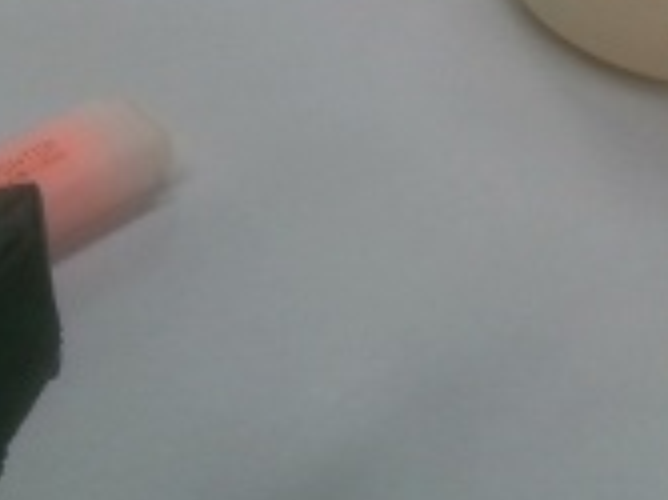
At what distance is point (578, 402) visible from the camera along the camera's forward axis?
17.0cm

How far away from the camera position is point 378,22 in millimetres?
239

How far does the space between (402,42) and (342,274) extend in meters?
0.083

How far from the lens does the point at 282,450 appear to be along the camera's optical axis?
0.158 m

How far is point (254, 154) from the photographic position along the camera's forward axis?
0.202 metres

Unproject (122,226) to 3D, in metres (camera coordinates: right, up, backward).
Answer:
(-0.045, 0.005, -0.185)

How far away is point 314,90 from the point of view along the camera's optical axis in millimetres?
218

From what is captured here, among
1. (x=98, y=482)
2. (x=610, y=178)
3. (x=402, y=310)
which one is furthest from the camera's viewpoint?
(x=610, y=178)

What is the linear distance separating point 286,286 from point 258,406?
0.090 feet

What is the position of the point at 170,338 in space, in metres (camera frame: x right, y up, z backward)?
(-0.031, -0.016, -0.169)

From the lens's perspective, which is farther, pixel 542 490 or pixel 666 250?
pixel 666 250

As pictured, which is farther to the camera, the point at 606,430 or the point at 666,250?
the point at 666,250

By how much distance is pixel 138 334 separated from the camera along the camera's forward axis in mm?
169

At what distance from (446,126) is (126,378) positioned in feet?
0.329

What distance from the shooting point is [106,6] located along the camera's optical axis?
9.08 inches

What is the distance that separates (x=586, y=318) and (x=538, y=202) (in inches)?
1.27

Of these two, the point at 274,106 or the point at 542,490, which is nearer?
the point at 542,490

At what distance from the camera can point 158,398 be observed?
0.161 meters

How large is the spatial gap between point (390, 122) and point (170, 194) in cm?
5.8

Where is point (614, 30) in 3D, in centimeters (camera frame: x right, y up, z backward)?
(7.4, 5.8, -22.0)

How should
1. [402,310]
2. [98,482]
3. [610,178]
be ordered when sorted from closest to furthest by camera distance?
[98,482], [402,310], [610,178]

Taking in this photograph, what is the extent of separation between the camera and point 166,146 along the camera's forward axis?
0.625 feet
